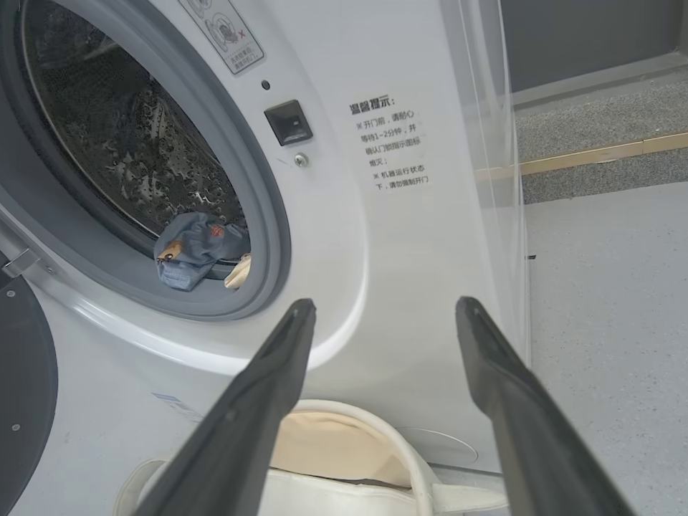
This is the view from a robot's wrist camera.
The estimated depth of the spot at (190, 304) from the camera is 0.427 m.
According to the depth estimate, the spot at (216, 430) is 0.069 m from the camera.
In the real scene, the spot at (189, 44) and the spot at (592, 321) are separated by 0.667 m, point to point.
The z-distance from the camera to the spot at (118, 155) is 0.627 m.
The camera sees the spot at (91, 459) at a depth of 0.817 m.
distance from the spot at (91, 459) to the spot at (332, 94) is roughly 1.008 m
